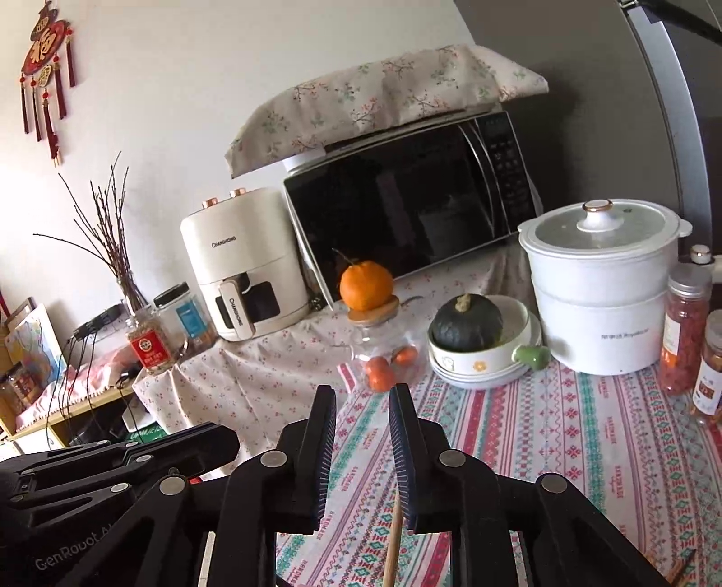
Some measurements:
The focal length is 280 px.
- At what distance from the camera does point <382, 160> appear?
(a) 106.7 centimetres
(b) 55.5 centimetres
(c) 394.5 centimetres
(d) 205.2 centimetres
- (b)
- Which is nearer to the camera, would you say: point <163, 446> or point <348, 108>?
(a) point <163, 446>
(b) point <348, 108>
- (a)
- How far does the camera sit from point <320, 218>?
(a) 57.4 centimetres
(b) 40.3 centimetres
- (a)
